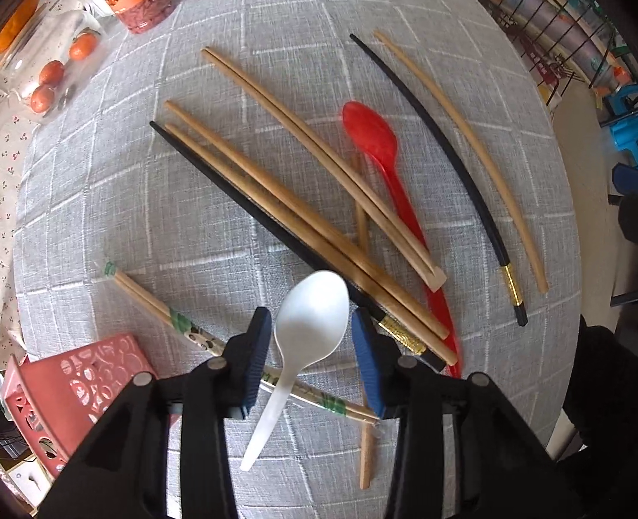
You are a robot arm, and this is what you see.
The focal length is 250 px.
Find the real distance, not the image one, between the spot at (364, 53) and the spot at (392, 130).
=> Estimated: 7.5 centimeters.
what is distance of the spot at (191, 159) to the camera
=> About 13.1 centimeters.
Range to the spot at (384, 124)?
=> The depth is 12.8 centimeters.
